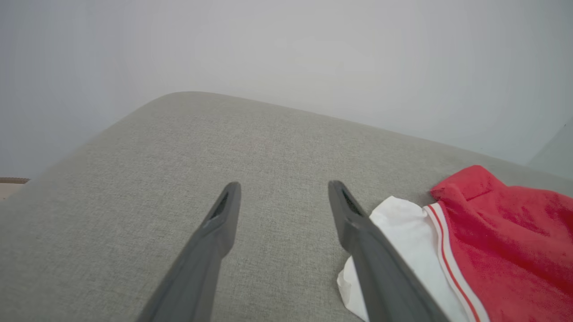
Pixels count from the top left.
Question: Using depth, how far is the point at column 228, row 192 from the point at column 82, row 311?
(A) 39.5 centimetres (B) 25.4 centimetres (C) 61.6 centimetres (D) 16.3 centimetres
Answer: D

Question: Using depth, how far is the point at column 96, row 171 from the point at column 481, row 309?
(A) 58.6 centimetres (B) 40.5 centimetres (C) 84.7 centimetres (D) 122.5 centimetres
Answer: B

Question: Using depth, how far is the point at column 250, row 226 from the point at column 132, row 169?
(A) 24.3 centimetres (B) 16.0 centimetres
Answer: B

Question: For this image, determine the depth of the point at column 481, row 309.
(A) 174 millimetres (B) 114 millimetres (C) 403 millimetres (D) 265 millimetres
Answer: A

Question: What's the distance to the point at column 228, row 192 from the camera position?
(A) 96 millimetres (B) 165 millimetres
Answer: A

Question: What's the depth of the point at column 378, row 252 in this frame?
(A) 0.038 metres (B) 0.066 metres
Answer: B

